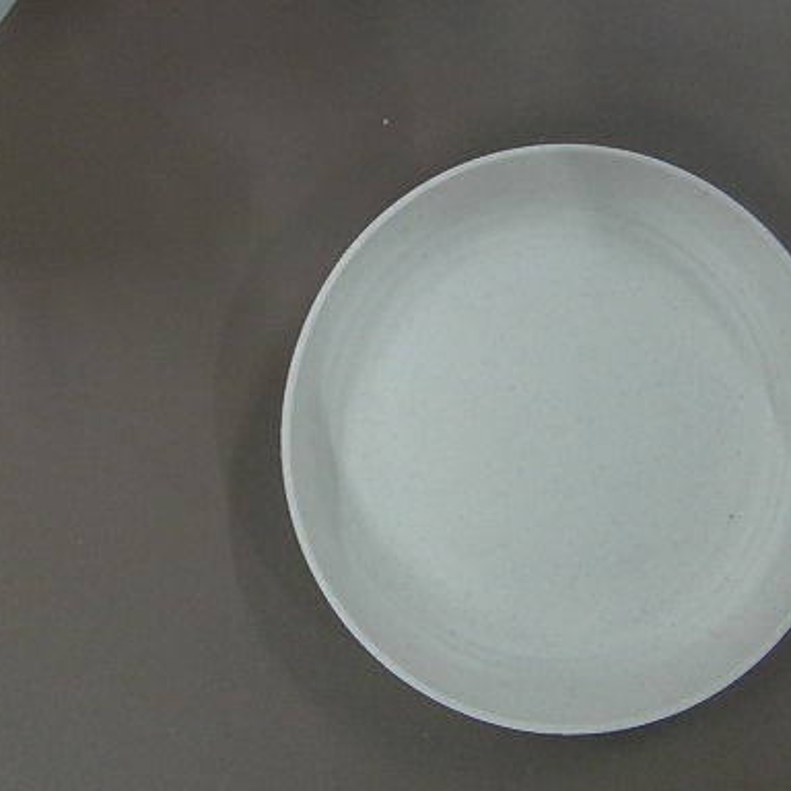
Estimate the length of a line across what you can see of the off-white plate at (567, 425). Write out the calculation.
Physical span ≈ 20.3 cm
Edges: (567, 145), (567, 732)
Span in pixels = 732 − 145 = 587 px
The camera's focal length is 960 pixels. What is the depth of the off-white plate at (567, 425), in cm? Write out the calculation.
Depth = focal length × physical span / span in pixels = 960 × 20.3 / 587 = 33.2 cm
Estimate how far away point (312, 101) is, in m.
0.363
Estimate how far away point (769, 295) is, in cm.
35.0
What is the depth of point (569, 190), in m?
0.351
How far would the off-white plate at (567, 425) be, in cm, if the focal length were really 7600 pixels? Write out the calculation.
Depth = focal length × physical span / span in pixels = 7600 × 20.3 / 587 = 262.8 cm
